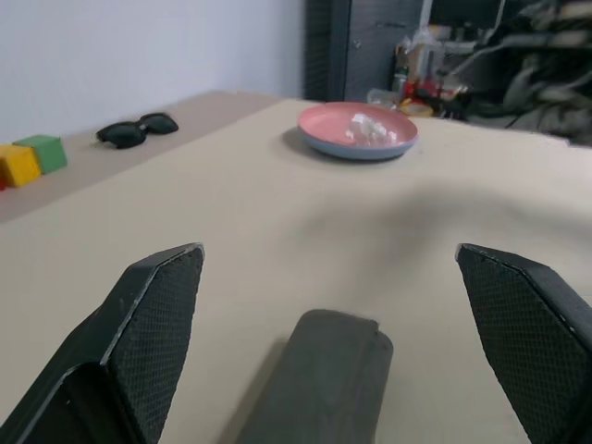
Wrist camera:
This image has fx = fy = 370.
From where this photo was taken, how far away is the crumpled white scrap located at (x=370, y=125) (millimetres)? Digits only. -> 633
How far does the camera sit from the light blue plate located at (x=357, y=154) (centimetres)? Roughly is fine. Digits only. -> 52
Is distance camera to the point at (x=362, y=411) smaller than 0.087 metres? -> No.
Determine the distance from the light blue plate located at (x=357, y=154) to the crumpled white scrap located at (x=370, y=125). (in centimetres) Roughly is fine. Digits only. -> 14
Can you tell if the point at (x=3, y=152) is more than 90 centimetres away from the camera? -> No.
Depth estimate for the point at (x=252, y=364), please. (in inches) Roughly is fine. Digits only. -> 9
